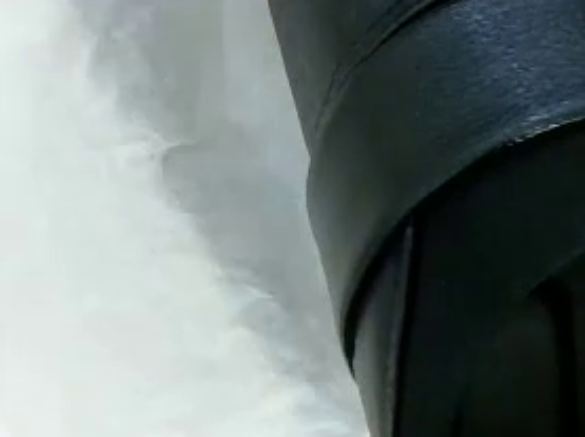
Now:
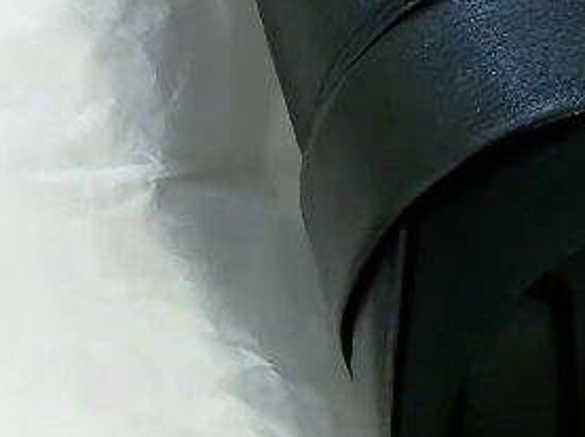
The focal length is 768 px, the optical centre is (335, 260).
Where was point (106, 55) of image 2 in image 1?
[105, 55]
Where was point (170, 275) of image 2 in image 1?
[178, 230]
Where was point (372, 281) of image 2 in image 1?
on the gripper
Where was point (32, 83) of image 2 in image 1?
[43, 84]
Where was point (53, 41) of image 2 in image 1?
[58, 47]
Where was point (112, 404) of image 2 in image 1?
[139, 351]
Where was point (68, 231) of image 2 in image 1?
[87, 205]
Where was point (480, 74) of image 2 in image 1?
on the gripper
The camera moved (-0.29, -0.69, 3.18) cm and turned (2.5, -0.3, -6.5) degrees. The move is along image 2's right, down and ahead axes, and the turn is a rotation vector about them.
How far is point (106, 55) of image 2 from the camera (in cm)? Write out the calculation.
Match in image 1: (105, 55)
Lens distortion: too large to triangulate
Estimated depth ≈ 14.9 cm
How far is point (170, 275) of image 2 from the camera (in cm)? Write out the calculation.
Match in image 1: (178, 230)
Lens distortion: small
With the camera's turn undone = (178, 230) rotated by (-2.5, 0.3, 6.5) degrees = (185, 246)
Disparity in y = 246 − 275 = -29 px
Pixels from centre = 246 − 260 = -14 px
Depth = (focal length × move down − pixels from centre × move ahead) / disparity = (768 × (-0.69) − (-14) × 3.18) / (-29) = (-529.92 − (-44.52)) / (-29) = -485.4 / (-29) = 16.7 cm
